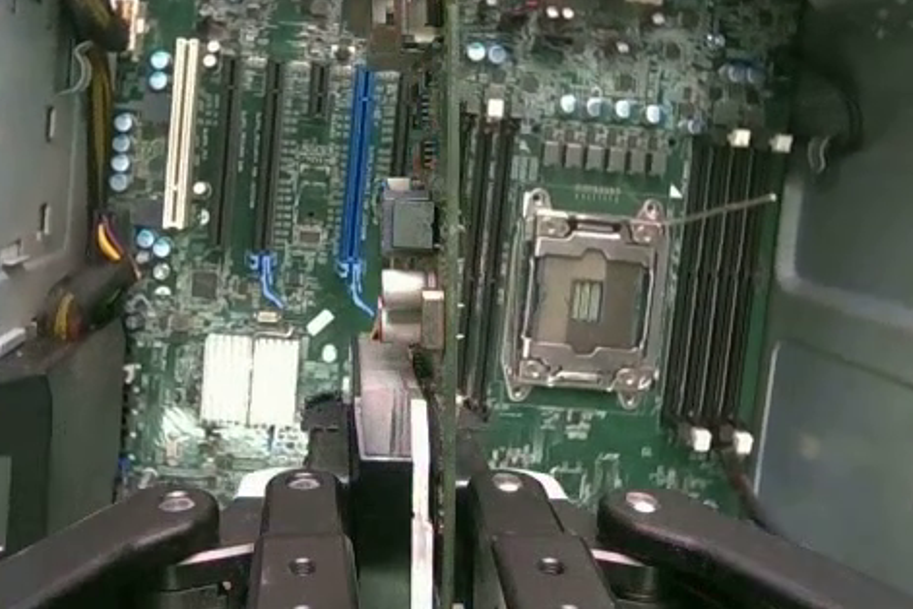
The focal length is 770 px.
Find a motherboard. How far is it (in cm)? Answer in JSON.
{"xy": [621, 144], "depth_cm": 36.3}
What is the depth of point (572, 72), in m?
0.361
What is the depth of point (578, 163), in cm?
36.0
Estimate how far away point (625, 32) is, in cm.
36.0
